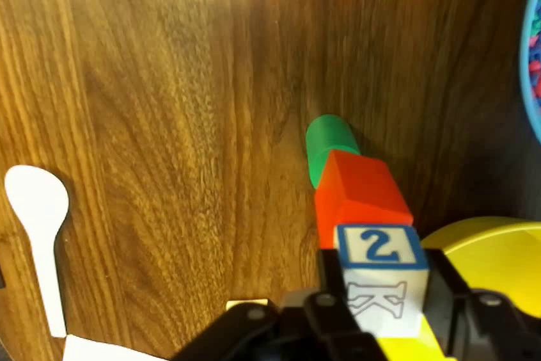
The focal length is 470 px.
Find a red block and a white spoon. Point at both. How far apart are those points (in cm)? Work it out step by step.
Red block: pixel (359, 199), depth ~ 18.6 cm
White spoon: pixel (36, 189), depth ~ 29.7 cm
Offset across the image ~ 19.0 cm
Depth offset = 29.7 - 18.6 = 11.1 cm
Straight-line distance = sqrt(offset across the image**2 + depth offset**2) = sqrt(19.0**2 + 11.1**2) = 22.0 cm
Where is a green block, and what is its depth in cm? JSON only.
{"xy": [329, 136], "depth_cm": 25.9}
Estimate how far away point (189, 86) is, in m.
0.275
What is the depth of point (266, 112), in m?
0.284
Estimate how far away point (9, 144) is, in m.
0.291
